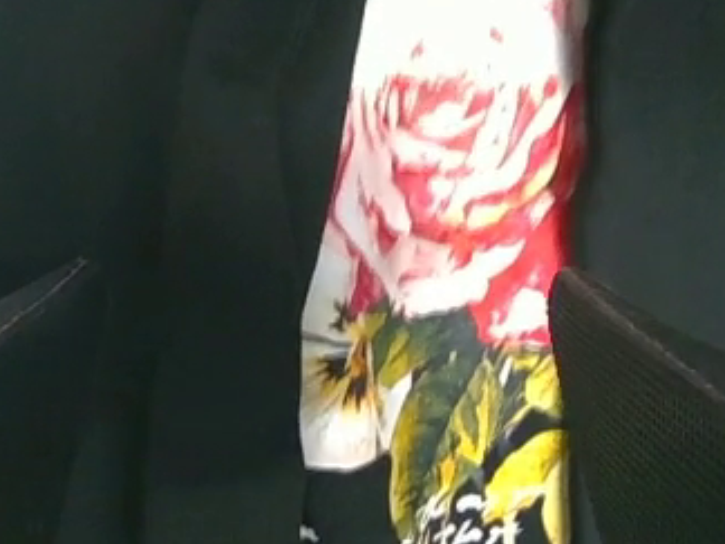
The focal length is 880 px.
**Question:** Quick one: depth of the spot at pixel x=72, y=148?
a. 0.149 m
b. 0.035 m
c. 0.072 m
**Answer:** a

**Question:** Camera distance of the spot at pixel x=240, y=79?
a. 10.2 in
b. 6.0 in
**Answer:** b

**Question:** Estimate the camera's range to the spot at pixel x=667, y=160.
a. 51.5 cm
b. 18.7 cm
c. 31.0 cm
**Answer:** b

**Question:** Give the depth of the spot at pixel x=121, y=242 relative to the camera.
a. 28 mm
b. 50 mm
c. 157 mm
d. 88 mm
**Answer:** c

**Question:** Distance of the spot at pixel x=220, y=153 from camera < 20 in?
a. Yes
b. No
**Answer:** a

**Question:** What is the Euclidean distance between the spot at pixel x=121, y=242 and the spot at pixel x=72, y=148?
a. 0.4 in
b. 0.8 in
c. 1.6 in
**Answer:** b

